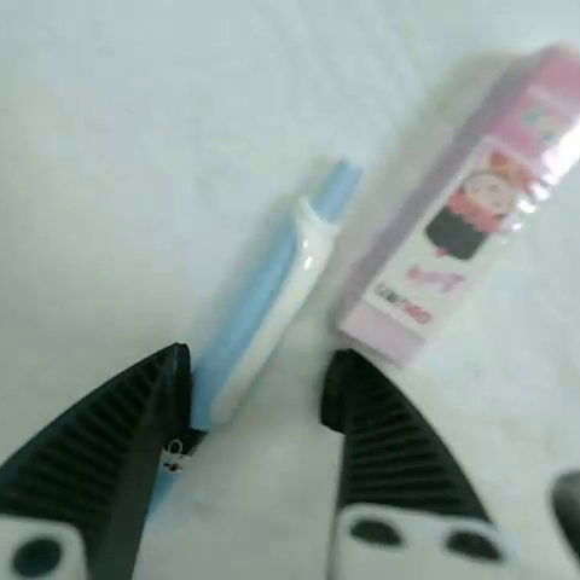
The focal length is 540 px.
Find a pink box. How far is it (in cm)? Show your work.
Position in the image: (471, 206)
Endpoints: (432, 170), (515, 232)
Apparent size = √((515 - 432)² + (232 - 170)²) = 104 px
True size ≈ 2.0 cm
Distance from the camera = focal length · true size / apparent size = 540 · 2.0 / 104 = 10.4 cm
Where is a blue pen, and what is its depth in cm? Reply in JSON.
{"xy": [266, 296], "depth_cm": 12.4}
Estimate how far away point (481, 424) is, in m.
0.13
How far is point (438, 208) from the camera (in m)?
0.11
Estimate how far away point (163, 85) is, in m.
0.12
